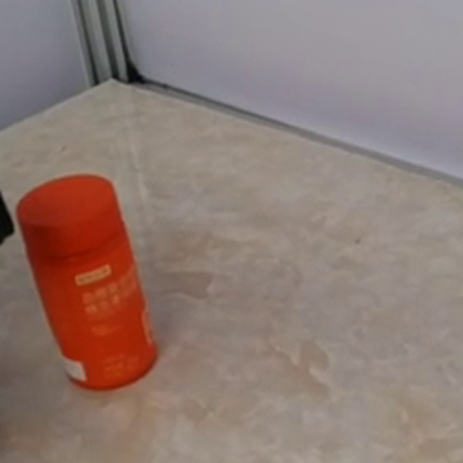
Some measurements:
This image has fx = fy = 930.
Q1. In this gripper camera view, is the orange-red bottle too wide to fit between fingers that open to 87 mm? Answer yes or no.
A1. No.

Q2. Does the orange-red bottle need moving right or left to be centred horizontally in the frame?
A2. right

